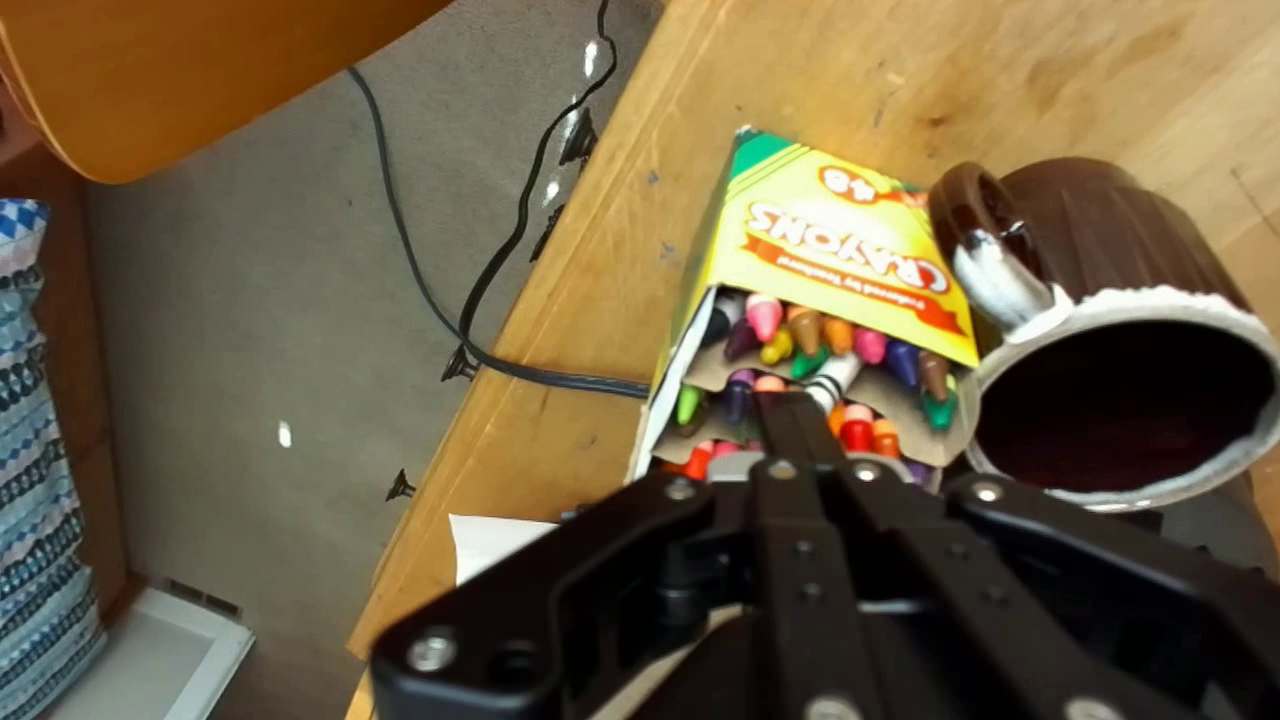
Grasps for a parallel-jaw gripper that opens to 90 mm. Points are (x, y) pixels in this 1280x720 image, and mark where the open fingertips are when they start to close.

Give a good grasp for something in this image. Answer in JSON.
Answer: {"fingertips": [[441, 492], [529, 536]]}

